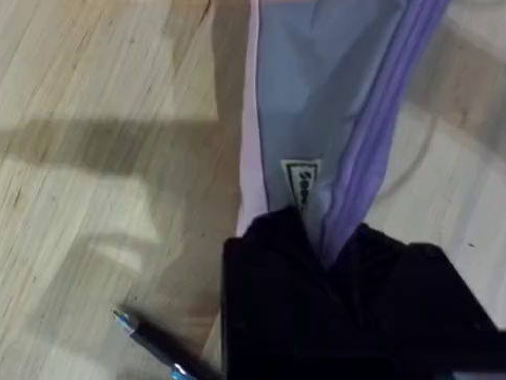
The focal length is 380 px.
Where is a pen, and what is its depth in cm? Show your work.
Pixel: (148, 343)
Edge pixels: (157, 359), (175, 337)
Apparent size = √((175 - 157)² + (359 - 337)²) = 28 px
Physical size ≈ 1.8 cm
Distance from the camera = focal length · physical size / apparent size = 380 · 1.8 / 28 = 24.4 cm
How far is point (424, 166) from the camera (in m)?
0.291
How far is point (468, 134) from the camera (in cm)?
29.9
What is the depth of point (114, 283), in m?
0.246
